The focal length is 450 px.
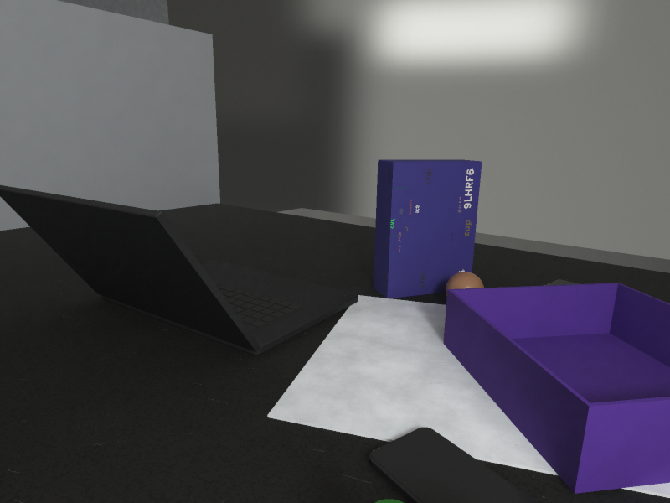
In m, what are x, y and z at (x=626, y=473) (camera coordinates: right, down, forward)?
(0.216, 0.164, 0.337)

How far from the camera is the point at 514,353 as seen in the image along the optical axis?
0.41m

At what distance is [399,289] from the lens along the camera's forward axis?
74.2cm

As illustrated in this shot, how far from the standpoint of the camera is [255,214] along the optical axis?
1.52 meters

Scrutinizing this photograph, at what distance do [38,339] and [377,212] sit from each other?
511 mm

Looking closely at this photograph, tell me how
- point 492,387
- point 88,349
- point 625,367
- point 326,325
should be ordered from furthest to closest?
point 326,325, point 88,349, point 625,367, point 492,387

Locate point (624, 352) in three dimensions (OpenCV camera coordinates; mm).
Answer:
(351, 123, 552)

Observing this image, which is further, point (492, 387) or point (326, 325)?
point (326, 325)

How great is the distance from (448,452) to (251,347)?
0.829 feet

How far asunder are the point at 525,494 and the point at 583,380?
21.3 cm

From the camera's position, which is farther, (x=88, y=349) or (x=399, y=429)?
(x=88, y=349)

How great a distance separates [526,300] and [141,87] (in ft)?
4.44

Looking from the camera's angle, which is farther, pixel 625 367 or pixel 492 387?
pixel 625 367

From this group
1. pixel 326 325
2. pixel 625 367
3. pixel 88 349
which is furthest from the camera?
pixel 326 325

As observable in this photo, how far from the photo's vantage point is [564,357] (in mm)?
537

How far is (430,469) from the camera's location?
1.131ft

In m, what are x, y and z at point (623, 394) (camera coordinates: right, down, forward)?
(0.292, 0.145, 0.461)

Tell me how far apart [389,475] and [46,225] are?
51.3cm

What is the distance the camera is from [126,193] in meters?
1.46

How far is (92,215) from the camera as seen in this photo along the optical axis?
46.8 centimetres

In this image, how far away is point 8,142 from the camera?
1.19m

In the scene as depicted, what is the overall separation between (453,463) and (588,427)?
10.1 centimetres

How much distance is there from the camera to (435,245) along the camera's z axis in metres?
0.74
